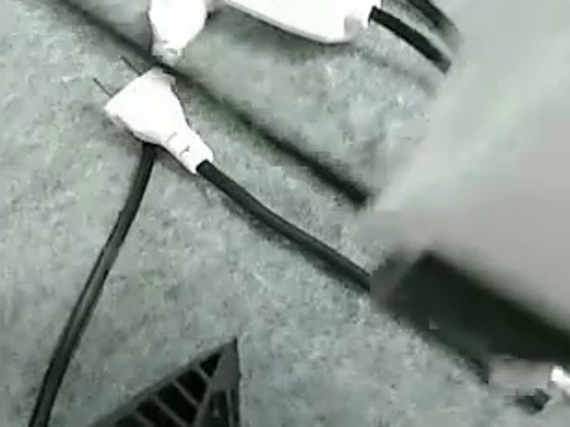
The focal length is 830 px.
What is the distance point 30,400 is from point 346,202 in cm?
11.2

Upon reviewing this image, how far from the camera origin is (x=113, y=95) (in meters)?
0.302

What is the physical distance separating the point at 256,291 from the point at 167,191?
0.169 ft

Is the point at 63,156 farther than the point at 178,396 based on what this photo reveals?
Yes

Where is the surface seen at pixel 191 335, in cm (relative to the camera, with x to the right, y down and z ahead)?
(-2.8, 3.6, 24.5)

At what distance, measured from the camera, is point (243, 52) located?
0.298 m

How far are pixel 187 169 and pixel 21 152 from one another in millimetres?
67

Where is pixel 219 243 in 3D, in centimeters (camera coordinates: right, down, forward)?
(-2.0, 0.9, 25.9)

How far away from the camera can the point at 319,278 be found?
0.244m

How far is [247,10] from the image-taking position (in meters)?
0.292

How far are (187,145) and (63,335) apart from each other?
73mm

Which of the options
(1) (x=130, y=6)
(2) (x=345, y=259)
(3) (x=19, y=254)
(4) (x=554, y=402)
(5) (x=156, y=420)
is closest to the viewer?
(5) (x=156, y=420)

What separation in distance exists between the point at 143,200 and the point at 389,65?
9.3 centimetres

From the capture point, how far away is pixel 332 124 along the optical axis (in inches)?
10.71

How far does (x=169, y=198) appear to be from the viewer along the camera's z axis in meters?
0.273

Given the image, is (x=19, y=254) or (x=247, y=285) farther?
(x=19, y=254)

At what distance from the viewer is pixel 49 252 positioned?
275mm

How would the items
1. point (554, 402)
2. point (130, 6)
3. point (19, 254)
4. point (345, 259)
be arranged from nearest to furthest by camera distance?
1. point (554, 402)
2. point (345, 259)
3. point (19, 254)
4. point (130, 6)

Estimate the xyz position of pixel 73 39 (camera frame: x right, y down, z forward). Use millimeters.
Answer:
(-82, -67, 325)

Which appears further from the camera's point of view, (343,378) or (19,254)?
(19,254)

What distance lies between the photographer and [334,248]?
0.248m

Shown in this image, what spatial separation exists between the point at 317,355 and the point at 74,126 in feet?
0.427

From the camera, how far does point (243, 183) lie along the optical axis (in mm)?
269
